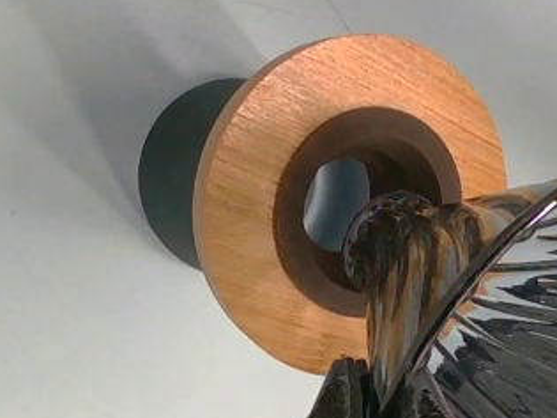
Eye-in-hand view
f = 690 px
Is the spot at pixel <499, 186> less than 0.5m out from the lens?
Yep
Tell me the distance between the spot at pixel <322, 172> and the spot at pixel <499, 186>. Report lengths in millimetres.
57mm
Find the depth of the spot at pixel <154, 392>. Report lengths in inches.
13in
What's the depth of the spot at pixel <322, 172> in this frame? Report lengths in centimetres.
22cm
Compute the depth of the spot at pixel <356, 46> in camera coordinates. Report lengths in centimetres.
19cm
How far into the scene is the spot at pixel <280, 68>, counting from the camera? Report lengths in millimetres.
188mm
